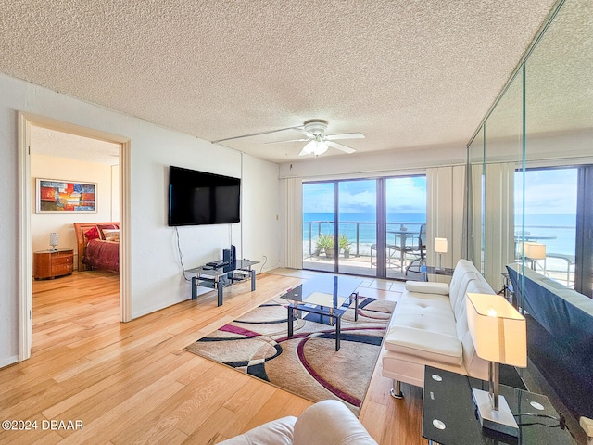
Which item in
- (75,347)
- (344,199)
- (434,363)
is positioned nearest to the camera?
(434,363)

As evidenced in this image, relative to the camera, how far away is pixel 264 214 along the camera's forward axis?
18.2 ft

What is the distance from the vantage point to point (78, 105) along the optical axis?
101 inches

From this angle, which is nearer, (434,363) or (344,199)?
(434,363)

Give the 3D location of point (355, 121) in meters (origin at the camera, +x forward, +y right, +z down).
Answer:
(3.19, 0.73, -1.25)

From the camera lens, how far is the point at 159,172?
11.1 feet

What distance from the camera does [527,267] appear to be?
72.7 inches

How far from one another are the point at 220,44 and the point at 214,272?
110 inches

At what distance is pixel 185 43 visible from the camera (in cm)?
170

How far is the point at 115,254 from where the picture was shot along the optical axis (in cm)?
496

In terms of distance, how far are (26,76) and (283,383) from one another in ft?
10.6

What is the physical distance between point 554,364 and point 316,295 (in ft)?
6.52

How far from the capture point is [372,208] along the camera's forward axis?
16.9ft

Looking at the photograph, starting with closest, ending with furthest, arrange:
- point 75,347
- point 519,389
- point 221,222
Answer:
point 519,389, point 75,347, point 221,222

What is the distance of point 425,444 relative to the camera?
4.69ft

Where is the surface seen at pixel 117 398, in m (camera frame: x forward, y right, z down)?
(1.78, -1.25, 1.22)

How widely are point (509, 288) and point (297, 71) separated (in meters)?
2.58

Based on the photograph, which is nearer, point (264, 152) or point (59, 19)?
point (59, 19)

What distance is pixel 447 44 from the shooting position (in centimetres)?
173

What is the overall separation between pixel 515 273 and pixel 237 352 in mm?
2474

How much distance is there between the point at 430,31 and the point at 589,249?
1471 mm

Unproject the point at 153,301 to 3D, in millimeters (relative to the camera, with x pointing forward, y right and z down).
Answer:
(3312, -1846, 1022)
